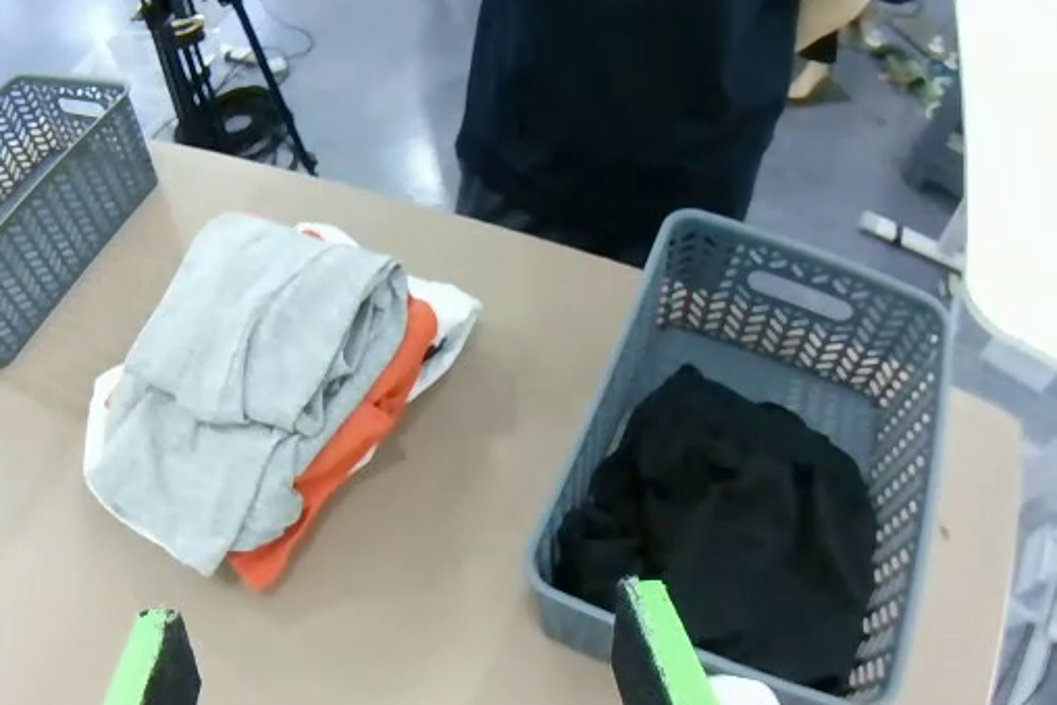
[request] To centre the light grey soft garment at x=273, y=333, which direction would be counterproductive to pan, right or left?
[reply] Right.
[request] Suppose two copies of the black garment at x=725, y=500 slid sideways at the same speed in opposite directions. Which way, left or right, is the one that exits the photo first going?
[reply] Right.
